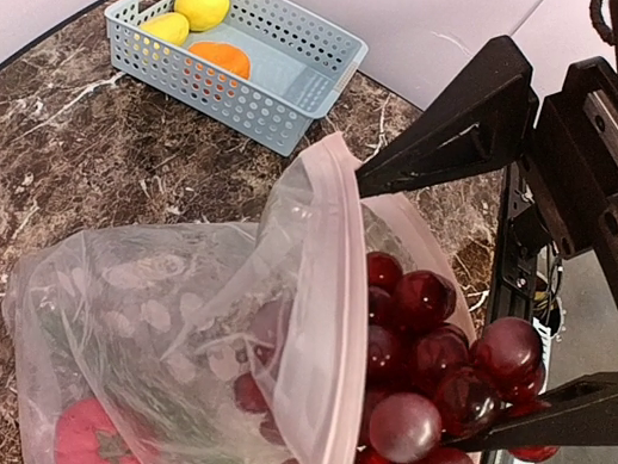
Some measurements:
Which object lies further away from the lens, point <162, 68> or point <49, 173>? point <162, 68>
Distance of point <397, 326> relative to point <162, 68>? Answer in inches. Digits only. 16.7
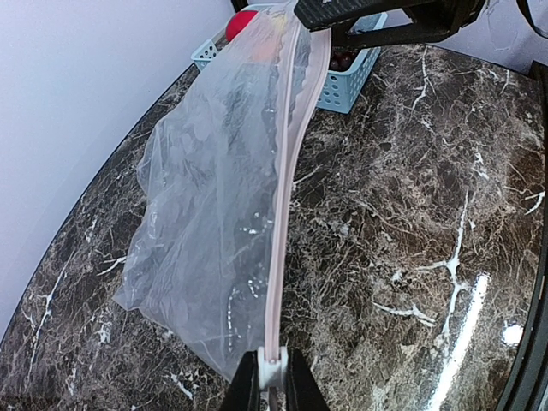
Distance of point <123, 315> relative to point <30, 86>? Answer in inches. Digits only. 16.1
